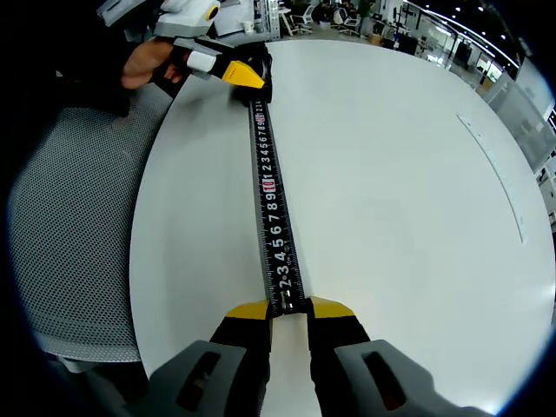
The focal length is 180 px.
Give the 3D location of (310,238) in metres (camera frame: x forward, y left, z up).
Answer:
(0.146, -0.021, -0.020)

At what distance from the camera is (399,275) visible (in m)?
0.13

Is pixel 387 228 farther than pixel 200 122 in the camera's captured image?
No

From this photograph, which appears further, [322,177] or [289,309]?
[322,177]

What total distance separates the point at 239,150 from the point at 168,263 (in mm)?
137

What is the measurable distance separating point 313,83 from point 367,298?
0.992 feet

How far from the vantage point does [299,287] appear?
0.388 feet

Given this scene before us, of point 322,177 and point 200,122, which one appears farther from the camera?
point 200,122

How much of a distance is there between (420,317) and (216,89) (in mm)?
427

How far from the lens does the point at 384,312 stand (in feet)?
0.38

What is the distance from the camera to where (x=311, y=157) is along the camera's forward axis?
178 millimetres

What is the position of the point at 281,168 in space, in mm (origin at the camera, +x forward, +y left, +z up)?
(175, 3, 44)

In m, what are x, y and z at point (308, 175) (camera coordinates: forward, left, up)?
(0.170, -0.023, 0.036)

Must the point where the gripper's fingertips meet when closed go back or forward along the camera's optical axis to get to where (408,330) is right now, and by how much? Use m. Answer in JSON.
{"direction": "back", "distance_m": 0.020}

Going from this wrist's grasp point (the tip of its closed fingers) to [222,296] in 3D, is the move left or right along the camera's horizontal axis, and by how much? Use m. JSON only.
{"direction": "left", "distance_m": 0.053}

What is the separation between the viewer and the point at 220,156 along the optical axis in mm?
188

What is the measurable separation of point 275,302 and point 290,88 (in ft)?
0.93

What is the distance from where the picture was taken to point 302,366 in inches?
4.10

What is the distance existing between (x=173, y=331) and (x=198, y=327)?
0.03 metres

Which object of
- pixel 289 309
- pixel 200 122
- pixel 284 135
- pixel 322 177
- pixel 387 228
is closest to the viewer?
pixel 289 309

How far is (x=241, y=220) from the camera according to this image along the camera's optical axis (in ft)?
0.51

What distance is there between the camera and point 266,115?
0.642 feet

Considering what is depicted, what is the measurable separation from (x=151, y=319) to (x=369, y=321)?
195 mm

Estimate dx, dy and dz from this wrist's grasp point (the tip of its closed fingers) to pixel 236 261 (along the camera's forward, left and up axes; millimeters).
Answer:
(16, 42, 23)

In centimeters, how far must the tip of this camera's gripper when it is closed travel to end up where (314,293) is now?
1.9

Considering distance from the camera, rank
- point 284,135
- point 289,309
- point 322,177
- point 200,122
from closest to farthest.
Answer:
point 289,309
point 322,177
point 284,135
point 200,122

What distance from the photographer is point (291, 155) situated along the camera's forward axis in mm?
180
